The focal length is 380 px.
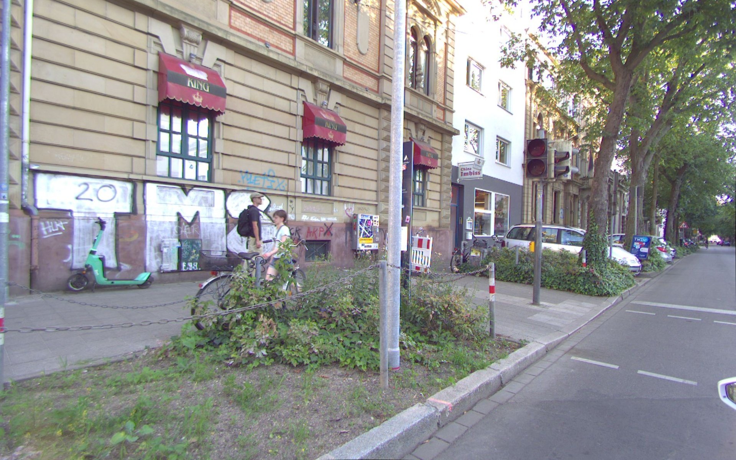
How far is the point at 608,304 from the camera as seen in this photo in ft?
26.5

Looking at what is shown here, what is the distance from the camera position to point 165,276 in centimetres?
744

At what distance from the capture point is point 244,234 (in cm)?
743

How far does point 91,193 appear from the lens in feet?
21.6

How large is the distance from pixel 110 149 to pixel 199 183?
5.39ft

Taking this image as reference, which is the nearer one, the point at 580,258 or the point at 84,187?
the point at 84,187

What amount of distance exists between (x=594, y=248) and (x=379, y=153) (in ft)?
21.9

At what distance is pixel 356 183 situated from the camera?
1156 centimetres

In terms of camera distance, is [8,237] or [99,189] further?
[99,189]

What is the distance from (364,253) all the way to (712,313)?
7011 mm

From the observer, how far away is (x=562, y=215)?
2826 cm

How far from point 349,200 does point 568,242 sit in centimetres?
793

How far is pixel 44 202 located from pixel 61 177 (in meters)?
0.46

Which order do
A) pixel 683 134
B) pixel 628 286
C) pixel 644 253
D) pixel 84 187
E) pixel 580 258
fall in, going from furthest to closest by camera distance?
pixel 683 134, pixel 644 253, pixel 628 286, pixel 580 258, pixel 84 187

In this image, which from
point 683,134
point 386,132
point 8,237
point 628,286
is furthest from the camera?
point 683,134

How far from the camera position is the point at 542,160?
292 inches

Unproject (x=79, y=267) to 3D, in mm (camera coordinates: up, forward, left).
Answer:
(-555, 6266, 4841)

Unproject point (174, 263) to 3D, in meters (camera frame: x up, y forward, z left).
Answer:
(-0.60, 7.56, 3.93)

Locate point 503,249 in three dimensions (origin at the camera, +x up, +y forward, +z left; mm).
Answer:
(-534, 12369, -4344)

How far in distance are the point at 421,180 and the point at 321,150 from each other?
5016mm

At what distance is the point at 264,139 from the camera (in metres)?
9.13

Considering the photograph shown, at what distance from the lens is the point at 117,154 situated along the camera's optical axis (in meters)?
6.83

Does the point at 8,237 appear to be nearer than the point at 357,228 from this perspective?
Yes
